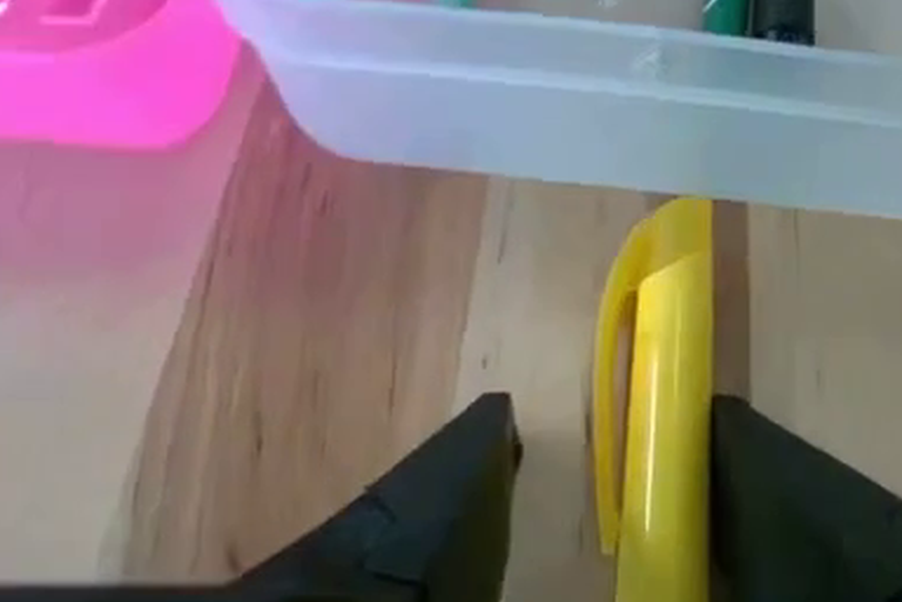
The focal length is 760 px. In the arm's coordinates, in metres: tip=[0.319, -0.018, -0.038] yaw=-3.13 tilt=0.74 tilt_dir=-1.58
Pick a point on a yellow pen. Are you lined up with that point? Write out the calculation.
Yellow pen: at (661, 466)
Spot straight below the gripper: (618, 442)
Error right in the image ≈ 0.003 m
Error up in the image ≈ -0.007 m
Image right, in the arm's axes = (cos(yaw), sin(yaw)) = (cos(-3.13), sin(-3.13)) = (-1.000, -0.012)
Image up, in the arm's axes = (-sin(yaw), cos(yaw)) = (0.012, -1.000)
Move = error right × image right + error up × image up = 0.003 × (-1.000, -0.012) + (-0.007) × (0.012, -1.000) = (-0.003, 0.007) m
Target = tip + move = (0.319, -0.018) + (-0.003, 0.007) = (0.316, -0.011) m
Distance to move = √((-0.003)² + 0.007²) = 0.008 m
Lined up (within 0.02 m)? 0.008 < 0.02, so yes
